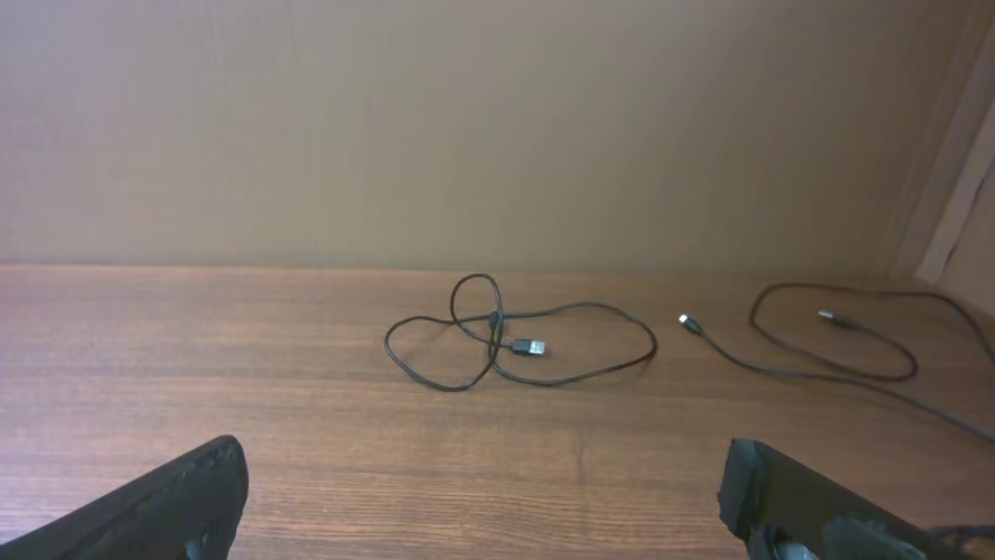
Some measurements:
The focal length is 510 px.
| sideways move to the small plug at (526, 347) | 2.9 cm right |
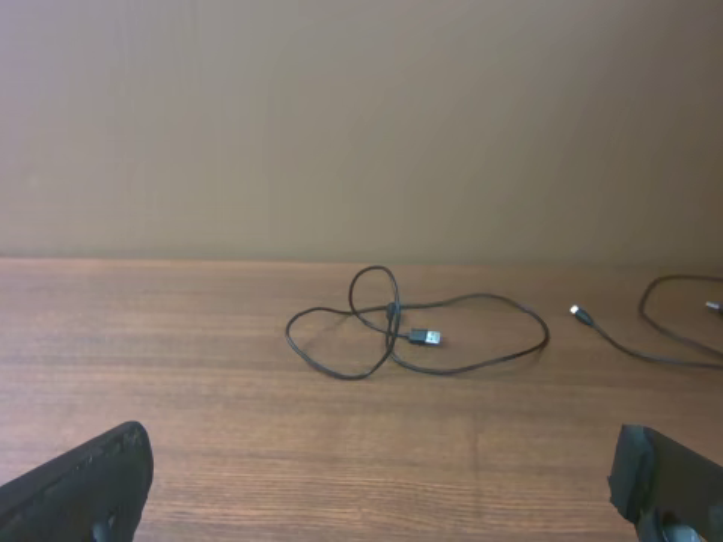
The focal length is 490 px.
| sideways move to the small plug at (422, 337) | 2.9 cm right |
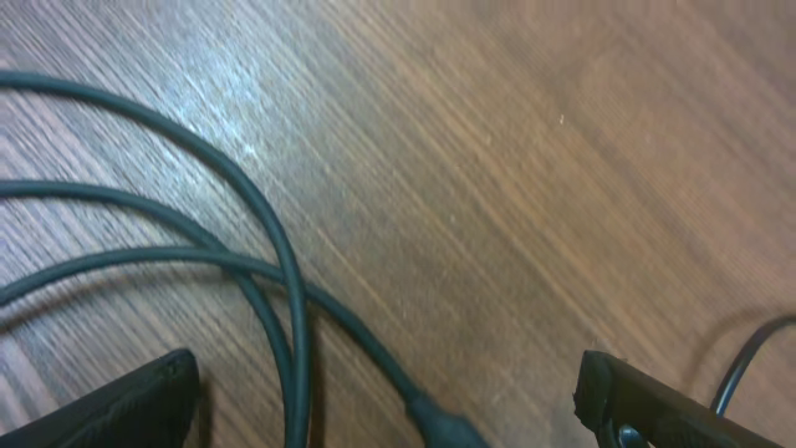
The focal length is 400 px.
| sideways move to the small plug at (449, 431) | 1.5 cm right |
